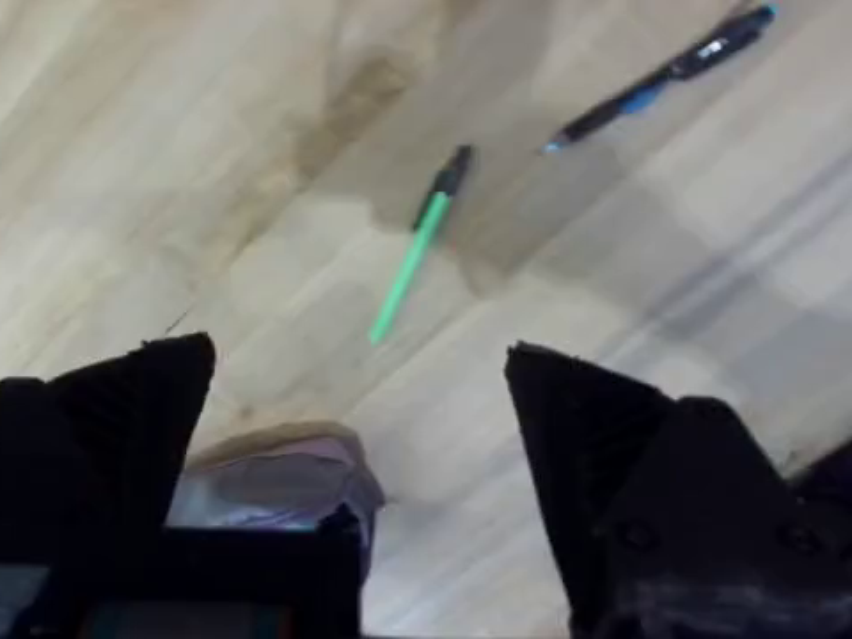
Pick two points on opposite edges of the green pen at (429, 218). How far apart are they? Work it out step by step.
True size: about 14.7 cm
Edges: (369, 340), (465, 146)
Size in the image = sqrt((465 - 369)^2 + (340 - 146)^2) = 216 px
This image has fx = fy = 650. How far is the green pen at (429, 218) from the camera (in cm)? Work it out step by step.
Depth = focal length * true size / size in the image = 650 * 14.7 / 216 = 44.2 cm
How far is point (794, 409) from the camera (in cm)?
44.5
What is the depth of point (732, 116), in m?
0.394
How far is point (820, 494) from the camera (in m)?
0.444
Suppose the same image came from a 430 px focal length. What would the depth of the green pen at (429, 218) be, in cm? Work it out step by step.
Depth = focal length * true size / size in the image = 430 * 14.7 / 216 = 29.3 cm
